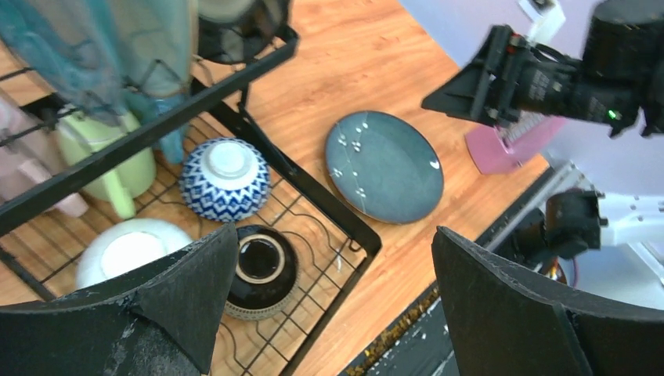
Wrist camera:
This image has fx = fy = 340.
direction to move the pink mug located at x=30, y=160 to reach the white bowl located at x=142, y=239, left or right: right
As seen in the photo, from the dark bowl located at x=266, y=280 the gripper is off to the right.
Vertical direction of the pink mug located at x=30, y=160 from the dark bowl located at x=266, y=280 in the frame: up
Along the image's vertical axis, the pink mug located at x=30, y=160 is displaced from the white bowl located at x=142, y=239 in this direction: up.
